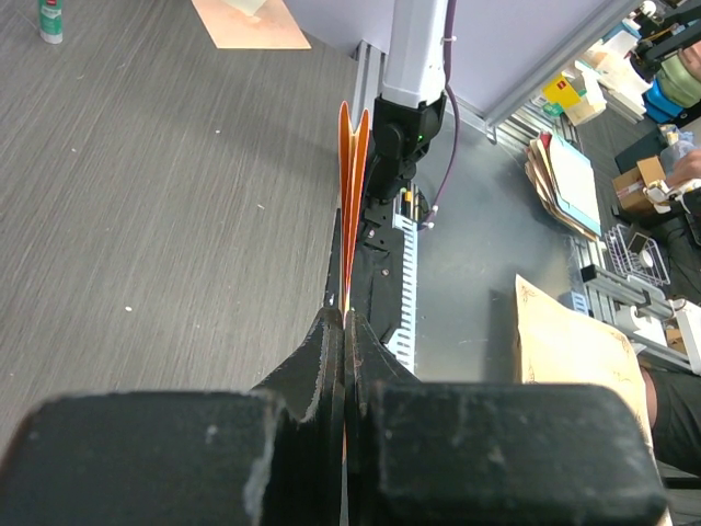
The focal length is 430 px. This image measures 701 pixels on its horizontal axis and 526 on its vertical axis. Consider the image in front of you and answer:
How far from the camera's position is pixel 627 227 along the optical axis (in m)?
2.842

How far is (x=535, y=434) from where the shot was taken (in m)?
0.032

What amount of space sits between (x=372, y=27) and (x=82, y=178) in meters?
0.543

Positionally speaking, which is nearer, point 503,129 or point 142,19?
point 142,19

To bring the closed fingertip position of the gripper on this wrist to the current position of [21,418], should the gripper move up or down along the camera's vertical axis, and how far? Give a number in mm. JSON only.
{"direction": "down", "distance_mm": 97}

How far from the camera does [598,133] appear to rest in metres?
3.394

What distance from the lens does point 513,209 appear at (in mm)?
768

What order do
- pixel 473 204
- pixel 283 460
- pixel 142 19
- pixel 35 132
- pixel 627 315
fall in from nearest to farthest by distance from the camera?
pixel 283 460 → pixel 35 132 → pixel 142 19 → pixel 473 204 → pixel 627 315

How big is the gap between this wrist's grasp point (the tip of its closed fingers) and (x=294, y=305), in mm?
332

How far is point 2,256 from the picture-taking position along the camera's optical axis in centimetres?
35.6

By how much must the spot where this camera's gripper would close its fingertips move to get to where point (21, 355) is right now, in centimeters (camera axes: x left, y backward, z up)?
(25.8, -18.7, -5.3)

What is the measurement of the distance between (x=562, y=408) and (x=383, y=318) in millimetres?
496

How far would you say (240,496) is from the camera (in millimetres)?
29

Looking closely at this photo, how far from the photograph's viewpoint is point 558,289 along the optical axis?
2.422 feet

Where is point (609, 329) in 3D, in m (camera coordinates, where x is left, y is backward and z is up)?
(-0.426, -0.703, -0.106)

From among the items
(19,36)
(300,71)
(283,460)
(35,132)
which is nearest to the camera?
(283,460)

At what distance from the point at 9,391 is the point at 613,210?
3367 millimetres

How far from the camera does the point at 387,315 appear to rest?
20.88 inches

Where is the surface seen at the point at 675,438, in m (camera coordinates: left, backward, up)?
(-0.602, -0.791, -0.323)

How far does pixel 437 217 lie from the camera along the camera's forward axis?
656 millimetres

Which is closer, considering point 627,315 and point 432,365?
point 432,365

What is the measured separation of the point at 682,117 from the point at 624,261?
258.9 centimetres

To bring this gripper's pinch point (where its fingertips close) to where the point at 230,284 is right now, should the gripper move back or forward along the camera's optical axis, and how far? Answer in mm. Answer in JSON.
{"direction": "forward", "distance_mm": 298}

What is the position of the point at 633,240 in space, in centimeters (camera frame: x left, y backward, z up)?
(-184.9, -279.1, 16.2)

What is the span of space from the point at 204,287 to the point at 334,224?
18.9cm

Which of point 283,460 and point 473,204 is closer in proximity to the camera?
point 283,460

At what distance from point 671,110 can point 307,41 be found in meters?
4.873
